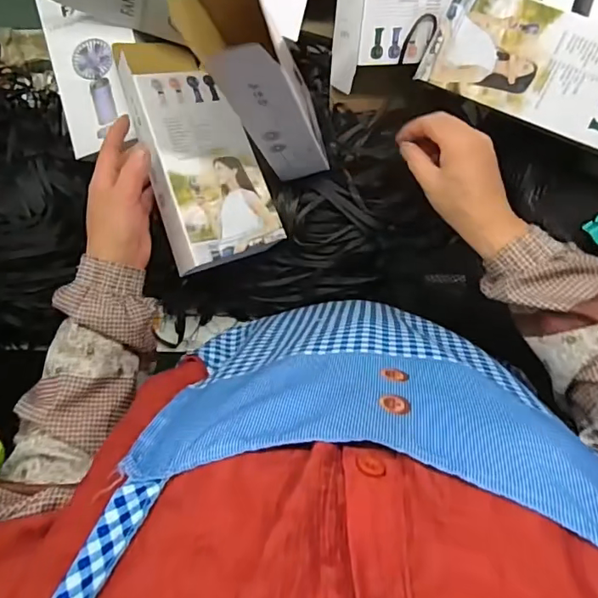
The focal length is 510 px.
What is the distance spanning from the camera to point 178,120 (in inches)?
18.04

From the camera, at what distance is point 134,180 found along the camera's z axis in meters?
0.425

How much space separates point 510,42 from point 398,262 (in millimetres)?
236

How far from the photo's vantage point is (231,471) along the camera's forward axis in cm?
26.1

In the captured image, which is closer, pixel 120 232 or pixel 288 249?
pixel 120 232

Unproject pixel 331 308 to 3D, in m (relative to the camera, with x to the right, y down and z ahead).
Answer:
(0.028, -0.001, 0.491)

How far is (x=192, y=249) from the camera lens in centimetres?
45.2

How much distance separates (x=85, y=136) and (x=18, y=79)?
153 millimetres

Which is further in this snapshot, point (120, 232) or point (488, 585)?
point (120, 232)

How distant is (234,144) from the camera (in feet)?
1.576

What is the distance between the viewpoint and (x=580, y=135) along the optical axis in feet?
1.452

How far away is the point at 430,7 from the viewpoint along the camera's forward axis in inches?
17.69

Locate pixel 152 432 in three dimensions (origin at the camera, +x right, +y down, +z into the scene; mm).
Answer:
(-81, 65, 300)

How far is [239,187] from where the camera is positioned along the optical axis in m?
0.479

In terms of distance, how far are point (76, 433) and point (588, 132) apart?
19.20 inches

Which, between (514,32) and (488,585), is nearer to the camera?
(488,585)

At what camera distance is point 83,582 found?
230 millimetres

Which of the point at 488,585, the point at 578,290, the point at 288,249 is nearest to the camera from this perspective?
the point at 488,585

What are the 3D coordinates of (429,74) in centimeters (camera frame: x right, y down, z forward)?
(11.9, -21.0, 43.9)

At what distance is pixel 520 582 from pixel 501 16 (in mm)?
402

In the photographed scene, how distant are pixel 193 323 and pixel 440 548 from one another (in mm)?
437

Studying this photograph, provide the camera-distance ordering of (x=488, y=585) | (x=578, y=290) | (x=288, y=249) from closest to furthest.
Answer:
1. (x=488, y=585)
2. (x=578, y=290)
3. (x=288, y=249)

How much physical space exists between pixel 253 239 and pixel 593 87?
0.327 meters
